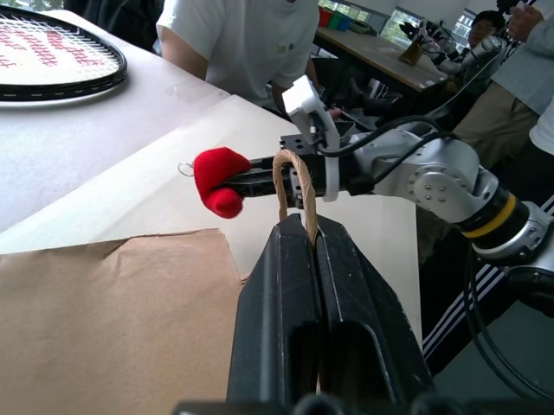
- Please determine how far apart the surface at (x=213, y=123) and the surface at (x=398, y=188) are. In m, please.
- It comes to 0.327 m.
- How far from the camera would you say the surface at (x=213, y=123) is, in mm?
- I'd say 525 mm.
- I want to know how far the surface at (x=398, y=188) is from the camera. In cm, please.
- 29.6 cm, roughly.
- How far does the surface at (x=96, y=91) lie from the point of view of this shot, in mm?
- Its depth is about 452 mm.
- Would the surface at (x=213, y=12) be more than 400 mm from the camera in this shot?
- yes
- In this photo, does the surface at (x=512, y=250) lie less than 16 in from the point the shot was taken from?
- yes
